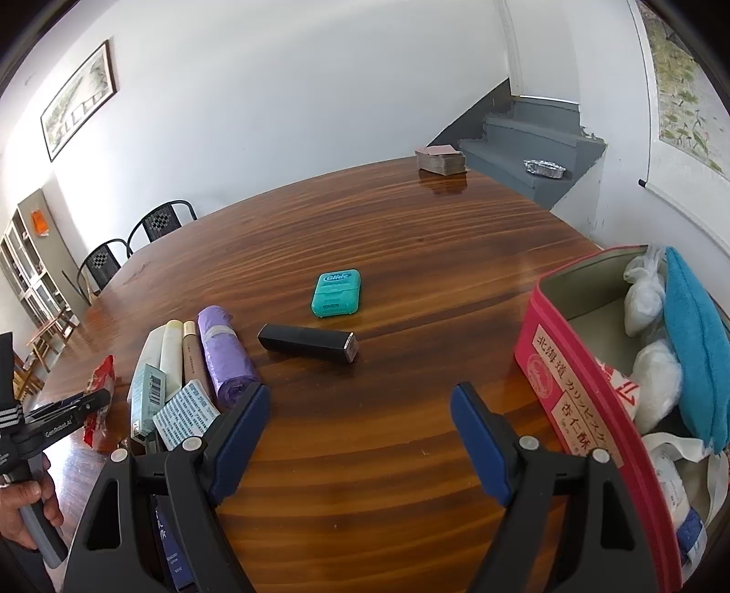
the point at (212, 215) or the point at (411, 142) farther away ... the point at (411, 142)
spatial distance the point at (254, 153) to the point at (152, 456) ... 191.8cm
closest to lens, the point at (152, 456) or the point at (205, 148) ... the point at (152, 456)
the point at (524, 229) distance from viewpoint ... 28.9cm
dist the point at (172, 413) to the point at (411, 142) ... 188.0cm
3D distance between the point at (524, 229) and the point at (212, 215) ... 70.6cm
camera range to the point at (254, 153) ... 152.6cm
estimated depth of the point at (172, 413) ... 16.0cm
